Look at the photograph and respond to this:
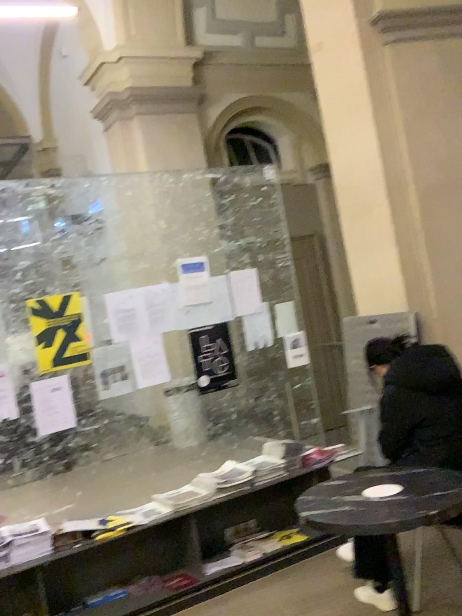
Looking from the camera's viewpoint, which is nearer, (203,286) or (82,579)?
(82,579)

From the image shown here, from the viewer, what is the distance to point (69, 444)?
398cm

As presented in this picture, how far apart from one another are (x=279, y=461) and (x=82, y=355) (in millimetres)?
1385

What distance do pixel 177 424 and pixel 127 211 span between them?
133cm

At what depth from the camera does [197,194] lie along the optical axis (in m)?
4.47

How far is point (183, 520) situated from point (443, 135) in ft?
9.87

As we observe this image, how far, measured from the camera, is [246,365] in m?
4.57

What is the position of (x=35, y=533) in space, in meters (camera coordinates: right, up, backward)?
(-1.00, -1.15, -3.65)

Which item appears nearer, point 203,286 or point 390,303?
point 203,286

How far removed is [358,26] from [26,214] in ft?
8.30

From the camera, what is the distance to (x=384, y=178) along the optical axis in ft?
15.2

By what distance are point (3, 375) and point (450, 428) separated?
2330 millimetres

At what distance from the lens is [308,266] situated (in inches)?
194

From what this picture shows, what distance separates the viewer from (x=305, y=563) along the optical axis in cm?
389

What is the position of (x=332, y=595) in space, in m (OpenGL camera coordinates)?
(0.48, -1.37, -3.40)

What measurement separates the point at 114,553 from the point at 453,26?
4003 mm

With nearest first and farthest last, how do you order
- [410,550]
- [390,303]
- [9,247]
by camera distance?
[410,550], [9,247], [390,303]

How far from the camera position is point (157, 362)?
4257 millimetres

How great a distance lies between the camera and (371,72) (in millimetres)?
4604

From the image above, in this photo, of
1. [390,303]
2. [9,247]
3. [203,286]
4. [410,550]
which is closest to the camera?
[410,550]

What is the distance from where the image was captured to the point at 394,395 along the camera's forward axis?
3063mm

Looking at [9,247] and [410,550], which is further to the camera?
[9,247]

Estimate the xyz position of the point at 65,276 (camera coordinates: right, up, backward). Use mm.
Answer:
(-954, 180, -4028)
